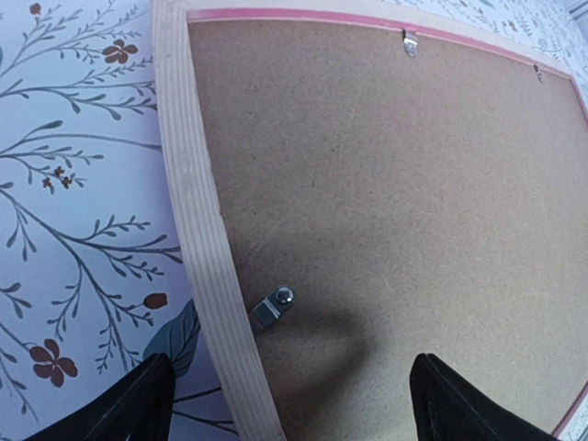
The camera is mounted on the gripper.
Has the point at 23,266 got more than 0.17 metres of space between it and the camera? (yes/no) No.
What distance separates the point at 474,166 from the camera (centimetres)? 15.8 centimetres.
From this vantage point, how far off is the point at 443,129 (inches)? 6.0 inches.
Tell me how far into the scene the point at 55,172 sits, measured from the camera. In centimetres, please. 9.3 centimetres.
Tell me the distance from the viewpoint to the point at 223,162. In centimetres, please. 11.4 centimetres.
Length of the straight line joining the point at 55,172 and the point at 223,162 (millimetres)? 66 millimetres.
